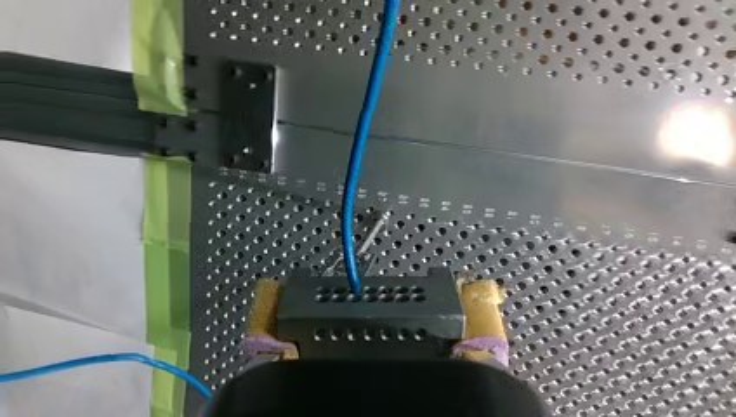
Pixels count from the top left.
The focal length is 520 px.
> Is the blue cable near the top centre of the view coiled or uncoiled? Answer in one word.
Uncoiled
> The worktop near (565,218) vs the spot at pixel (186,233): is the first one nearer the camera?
Yep.
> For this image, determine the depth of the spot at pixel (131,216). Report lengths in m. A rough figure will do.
0.55 metres.
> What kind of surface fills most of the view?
A perforated metal surface
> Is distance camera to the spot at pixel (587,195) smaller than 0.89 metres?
Yep.
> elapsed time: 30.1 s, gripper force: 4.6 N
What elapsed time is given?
30.1 s
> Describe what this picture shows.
A dark gripper with yellowish pads on its sides is seen over a shiny metal surface full of holes, with a blue cable running across the view and green tape along the left edge.
